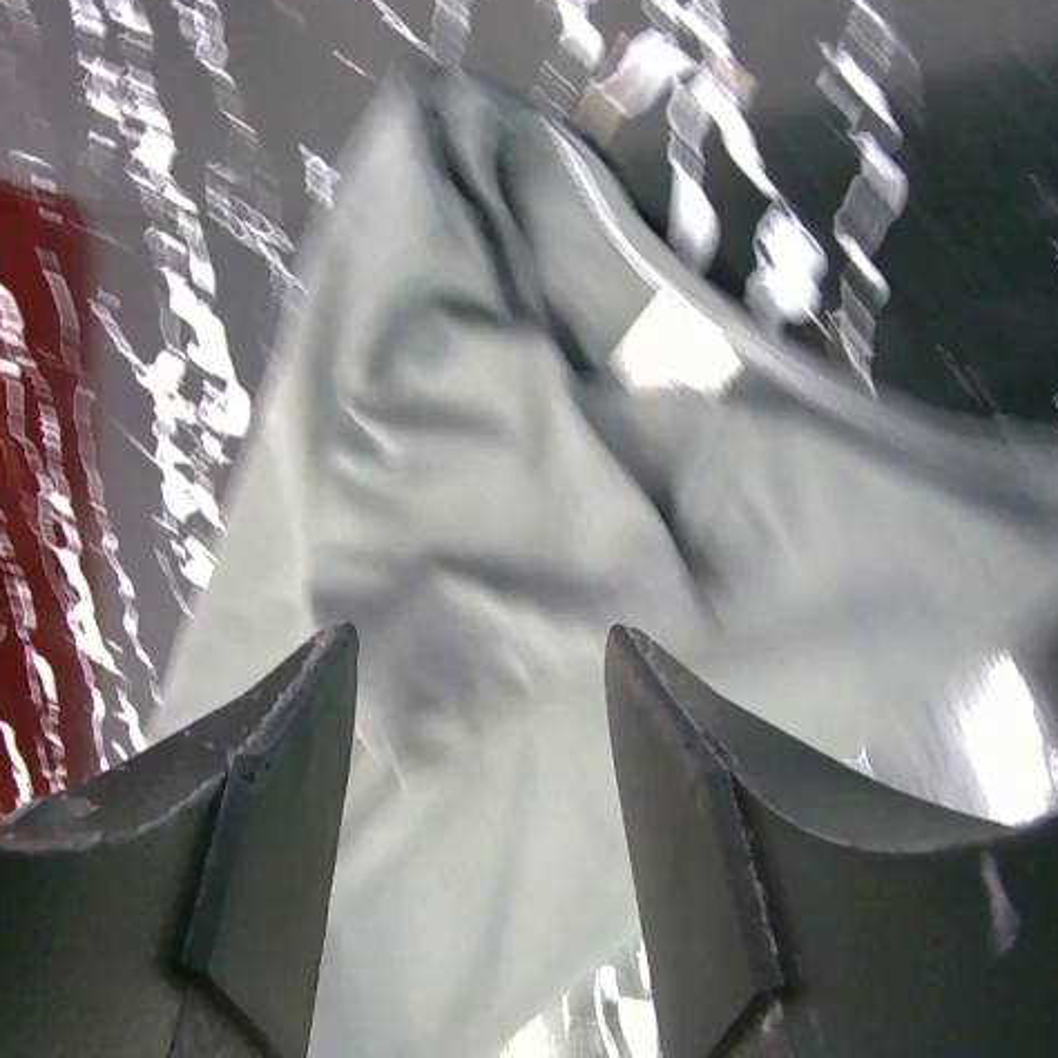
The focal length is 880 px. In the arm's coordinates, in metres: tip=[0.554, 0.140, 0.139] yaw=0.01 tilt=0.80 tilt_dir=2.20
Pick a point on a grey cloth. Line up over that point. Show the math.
Grey cloth: at (458, 487)
Going straight down, the gripper lands at: (709, 504)
Error right in the image ≈ -0.087 m
Error up in the image ≈ -0.003 m
Image right, in the arm's axes = (cos(yaw), sin(yaw)) = (cos(0.01), sin(0.01)) = (1.000, 0.010)
Image up, in the arm's axes = (-sin(yaw), cos(yaw)) = (-0.010, 1.000)
Move = error right · image right + error up · image up = -0.087 · (1.000, 0.010) + (-0.003) · (-0.010, 1.000) = (-0.087, -0.004) m
New position = tip + move = (0.554, 0.140) + (-0.087, -0.004) = (0.467, 0.136) m
Length of the move = √((-0.087)² + (-0.004)²) = 0.087 m
Already lined up (within 0.02 m)? 0.087 ≥ 0.02, so no
